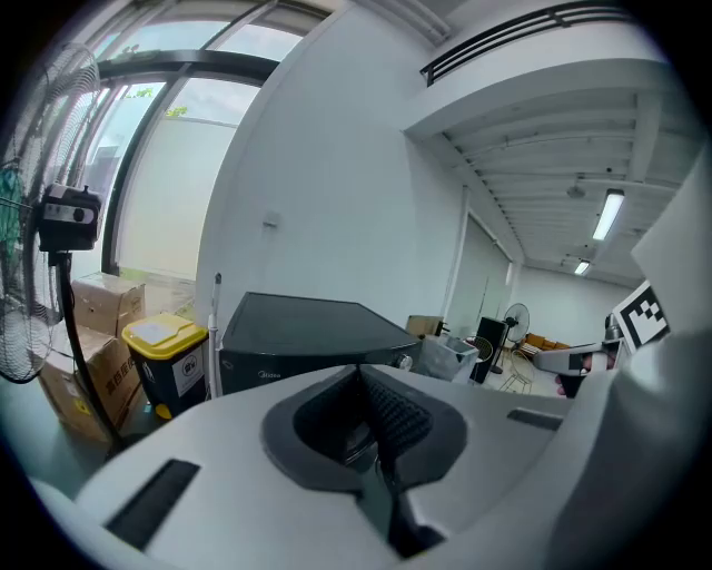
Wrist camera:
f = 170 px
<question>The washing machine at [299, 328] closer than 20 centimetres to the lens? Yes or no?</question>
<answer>No</answer>
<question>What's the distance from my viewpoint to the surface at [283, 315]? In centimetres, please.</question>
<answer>52.5 centimetres</answer>
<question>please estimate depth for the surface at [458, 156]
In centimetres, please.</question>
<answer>144.8 centimetres</answer>
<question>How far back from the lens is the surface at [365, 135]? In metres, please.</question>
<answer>1.007 metres</answer>
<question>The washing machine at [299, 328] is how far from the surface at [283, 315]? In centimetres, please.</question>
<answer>10.9 centimetres</answer>
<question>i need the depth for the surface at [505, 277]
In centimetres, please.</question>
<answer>344.8 centimetres</answer>
